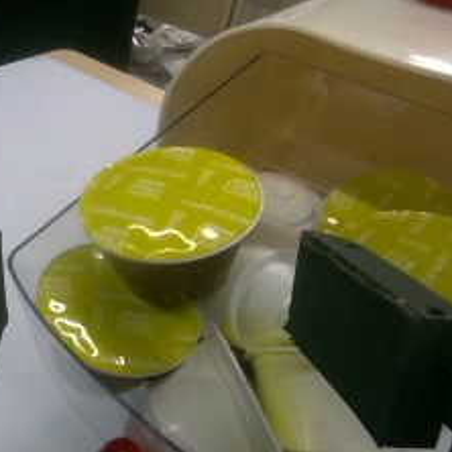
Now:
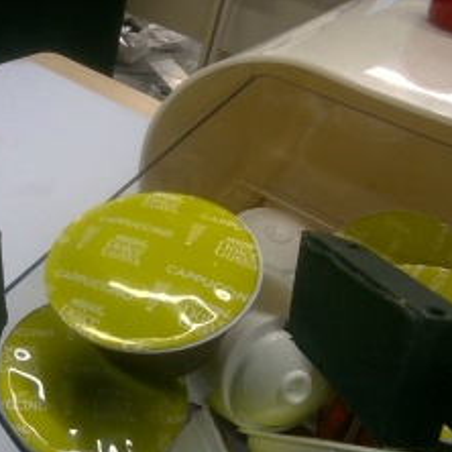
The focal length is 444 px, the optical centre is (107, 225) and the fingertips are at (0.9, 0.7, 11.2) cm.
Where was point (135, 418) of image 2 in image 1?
[155, 335]
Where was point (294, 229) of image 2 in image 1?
[296, 188]
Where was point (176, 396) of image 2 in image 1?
[189, 320]
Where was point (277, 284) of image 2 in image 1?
[279, 230]
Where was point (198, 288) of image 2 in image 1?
[209, 215]
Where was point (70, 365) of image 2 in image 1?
[98, 292]
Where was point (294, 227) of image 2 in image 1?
[296, 187]
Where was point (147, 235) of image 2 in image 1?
[165, 178]
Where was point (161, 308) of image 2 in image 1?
[177, 230]
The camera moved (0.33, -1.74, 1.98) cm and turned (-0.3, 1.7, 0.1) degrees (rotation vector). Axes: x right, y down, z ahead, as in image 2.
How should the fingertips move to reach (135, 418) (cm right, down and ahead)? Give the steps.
Same point in image 1: (155, 335)
Lens distortion: small
Corrected for the turn = (155, 335) rotated by (0.3, -1.7, -0.1) degrees = (142, 332)
Parallax in y = 332 - 418 = -86 px
Pixels from centre = 332 - 225 = 107 px
Depth = (focal length * move down - pixels from centre * move ahead) / parallax = (444 * (-1.74) - 107 * 1.98) / (-86) = (-772.56 - 211.86) / (-86) = -984.42 / (-86) = 11.4 cm
Right of the camera = (x - centre x) * depth / focal length = (135 - 107) * 11.4 / 444 = 0.7 cm
Down from the camera = (y - centre y) * depth / focal length = (418 - 225) * 11.4 / 444 = 5.0 cm
From the fingertips = (right, down, depth) - fingertips = (0.7, 5.0, 11.4) - (0.9, 0.7, 11.2) = (-0.2, 4.3, 0.2) cm
If I closed now, would that point be between the fingertips? no
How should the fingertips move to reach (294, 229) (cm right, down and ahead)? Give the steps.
Same point in image 1: (296, 188)
Lens distortion: small
Corrected for the turn = (296, 188) rotated by (0.3, -1.7, -0.1) degrees = (281, 186)
Parallax in y = 186 - 229 = -43 px
Pixels from centre = 186 - 225 = -39 px
Depth = (focal length * move down - pixels from centre * move ahead) / parallax = (444 * (-1.74) - (-39) * 1.98) / (-43) = (-772.56 - (-77.22)) / (-43) = -695.34 / (-43) = 16.2 cm
Right of the camera = (x - centre x) * depth / focal length = (294 - 107) * 16.2 / 444 = 6.8 cm
Down from the camera = (y - centre y) * depth / focal length = (229 - 225) * 16.2 / 444 = 0.1 cm
From the fingertips = (right, down, depth) - fingertips = (6.8, 0.1, 16.2) - (0.9, 0.7, 11.2) = (5.9, -0.6, 5.0) cm
If I closed now, would that point be between the fingertips? no
